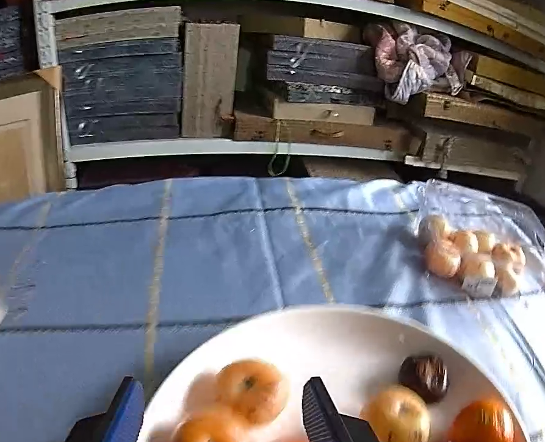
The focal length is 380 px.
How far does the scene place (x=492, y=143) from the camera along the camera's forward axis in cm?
126.2

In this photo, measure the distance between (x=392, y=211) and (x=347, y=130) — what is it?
0.84 metres

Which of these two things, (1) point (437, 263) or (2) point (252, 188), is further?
(2) point (252, 188)

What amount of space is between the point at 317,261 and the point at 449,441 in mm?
229

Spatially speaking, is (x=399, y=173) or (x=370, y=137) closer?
(x=370, y=137)

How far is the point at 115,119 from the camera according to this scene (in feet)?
3.72

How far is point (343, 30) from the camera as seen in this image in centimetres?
118.5

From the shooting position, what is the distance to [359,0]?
40.76 inches

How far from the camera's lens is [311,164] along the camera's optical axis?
1.36 meters

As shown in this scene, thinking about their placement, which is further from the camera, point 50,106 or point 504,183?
point 504,183

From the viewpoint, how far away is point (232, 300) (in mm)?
321

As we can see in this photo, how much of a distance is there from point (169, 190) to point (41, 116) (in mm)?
793

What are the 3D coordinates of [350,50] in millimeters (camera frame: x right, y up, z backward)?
(269, 574, -1143)

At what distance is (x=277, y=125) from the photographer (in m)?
1.21

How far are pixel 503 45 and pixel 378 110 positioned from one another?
61.1cm

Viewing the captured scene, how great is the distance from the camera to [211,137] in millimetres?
1242

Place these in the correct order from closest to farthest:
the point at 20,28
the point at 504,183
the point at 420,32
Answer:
the point at 20,28, the point at 420,32, the point at 504,183

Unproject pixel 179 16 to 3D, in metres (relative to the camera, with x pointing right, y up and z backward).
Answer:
(-0.259, 0.647, -1.014)

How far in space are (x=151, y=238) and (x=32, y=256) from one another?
0.14 m

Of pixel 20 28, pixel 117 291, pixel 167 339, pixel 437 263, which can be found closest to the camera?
pixel 167 339

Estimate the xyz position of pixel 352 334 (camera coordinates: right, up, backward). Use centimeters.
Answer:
(6.2, -8.3, -26.9)

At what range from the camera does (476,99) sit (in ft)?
3.77

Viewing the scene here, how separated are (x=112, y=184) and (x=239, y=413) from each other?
3.969 ft
